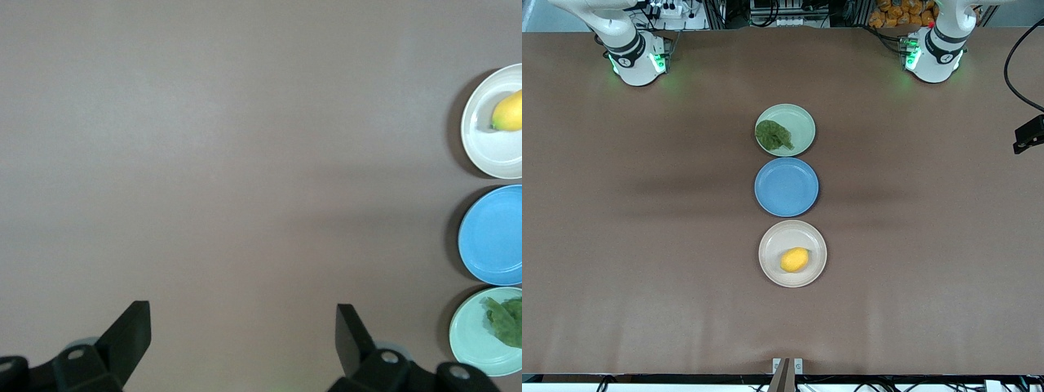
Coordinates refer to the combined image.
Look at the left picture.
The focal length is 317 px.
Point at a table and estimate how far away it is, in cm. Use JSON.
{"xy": [242, 314], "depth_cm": 64.1}
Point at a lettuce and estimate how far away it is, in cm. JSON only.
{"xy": [507, 320], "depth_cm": 62.3}
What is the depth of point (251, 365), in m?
0.66
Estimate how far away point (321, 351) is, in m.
0.66
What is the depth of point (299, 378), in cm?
66.9
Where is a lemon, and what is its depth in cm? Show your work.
Location: (508, 112)
Edges: (506, 98), (506, 131)
Size in the image = 131 - 98 = 33 px
Physical size ≈ 5.5 cm
Distance from the camera = focal length · physical size / size in the image = 317 · 5.5 / 33 = 52.8 cm
